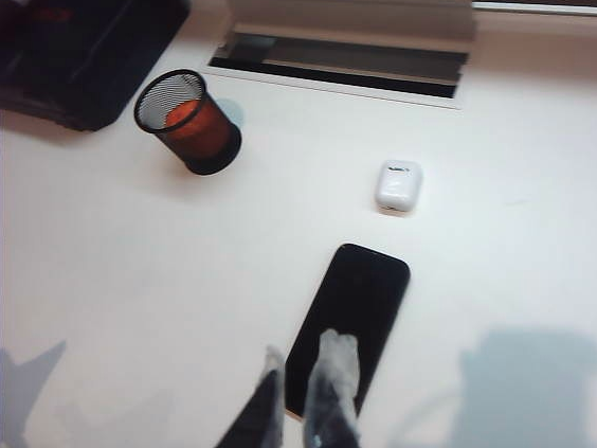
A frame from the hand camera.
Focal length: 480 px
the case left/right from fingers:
Right: 6cm.
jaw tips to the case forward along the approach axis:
37cm.
